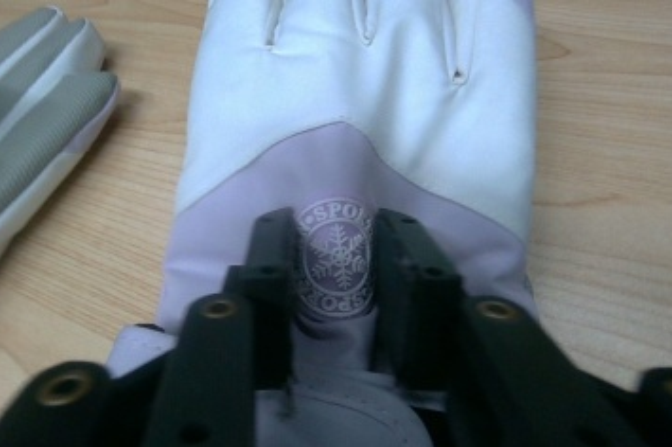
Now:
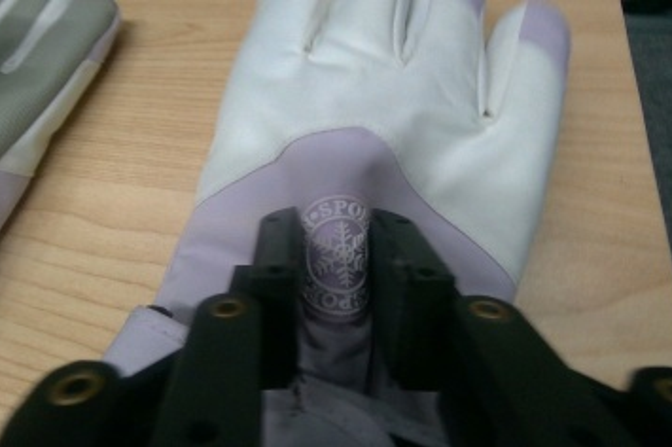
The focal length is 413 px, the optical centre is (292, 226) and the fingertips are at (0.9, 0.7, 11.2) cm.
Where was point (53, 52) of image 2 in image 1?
[27, 140]
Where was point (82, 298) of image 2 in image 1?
out of view
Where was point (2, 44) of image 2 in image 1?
out of view
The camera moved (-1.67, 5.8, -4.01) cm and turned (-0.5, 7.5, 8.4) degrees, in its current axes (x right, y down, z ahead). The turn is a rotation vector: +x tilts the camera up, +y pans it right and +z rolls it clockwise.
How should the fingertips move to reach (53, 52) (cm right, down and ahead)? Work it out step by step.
Same point in image 1: (27, 140)
Lens distortion: small
Corrected for the turn = (27, 140) rotated by (0.5, -7.5, -8.4) degrees = (-69, 175)
Parallax in y = 175 - 52 = 123 px
Pixels from centre = 175 - 226 = -51 px
Depth = (focal length × move down - pixels from centre × move ahead) / parallax = (413 × 5.8 - (-51) × (-4.01)) / 123 = (2395.4 - 204.51) / 123 = 2190.89 / 123 = 17.8 cm
Right of the camera ≈ -10.4 cm
Down from the camera ≈ -7.7 cm
From the fingertips = (right, down, depth) - fingertips = (-10.4, -7.7, 17.8) - (0.9, 0.7, 11.2) = (-11.3, -8.4, 6.6) cm
Between the fingers? no
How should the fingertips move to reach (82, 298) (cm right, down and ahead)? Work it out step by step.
Same point in image 1: out of view, so can't triangulate
Estimated depth ≈ 14.4 cm
Right of the camera = (x - centre x) × depth / focal length = (82 - 292) × 14.4 / 413 = -7.3 cm
Down from the camera = (y - centre y) × depth / focal length = (298 - 226) × 14.4 / 413 = 2.5 cm
From the fingertips = (right, down, depth) - fingertips = (-7.3, 2.5, 14.4) - (0.9, 0.7, 11.2) = (-8.2, 1.8, 3.2) cm
Between the fingers? no
